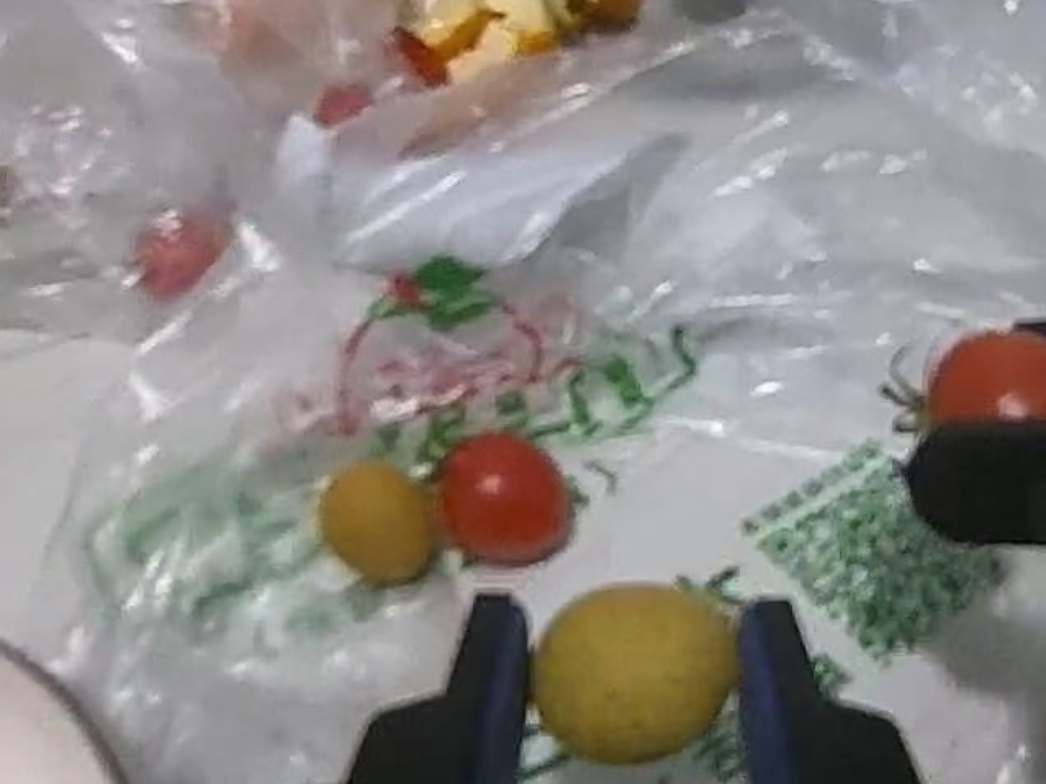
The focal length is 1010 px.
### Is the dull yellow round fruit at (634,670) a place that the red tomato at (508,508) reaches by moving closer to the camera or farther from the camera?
closer

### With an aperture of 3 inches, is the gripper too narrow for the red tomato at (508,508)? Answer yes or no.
No.

